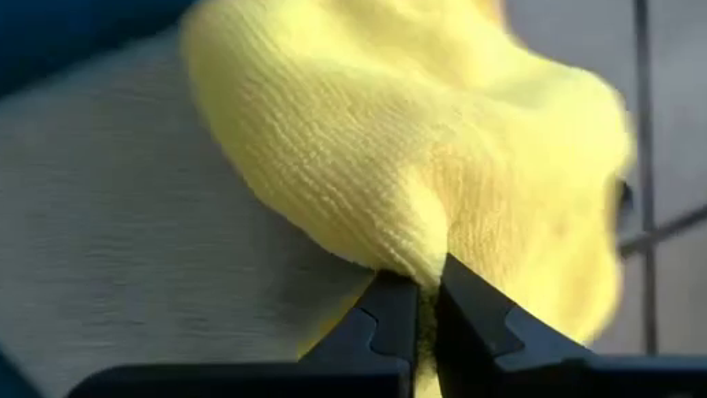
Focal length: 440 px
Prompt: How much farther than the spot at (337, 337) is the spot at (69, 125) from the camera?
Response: 3.5 inches.

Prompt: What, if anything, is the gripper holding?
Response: It is holding a yellow cloth.

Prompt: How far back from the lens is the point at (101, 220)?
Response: 6.2 inches.

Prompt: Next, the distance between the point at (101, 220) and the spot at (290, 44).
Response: 3.8 inches.

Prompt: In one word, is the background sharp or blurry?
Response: Blurry

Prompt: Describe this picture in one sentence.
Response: A black two-fingered gripper pinches a yellow cloth above a blurry grey surface, with grey tiles and dark lines on the right.

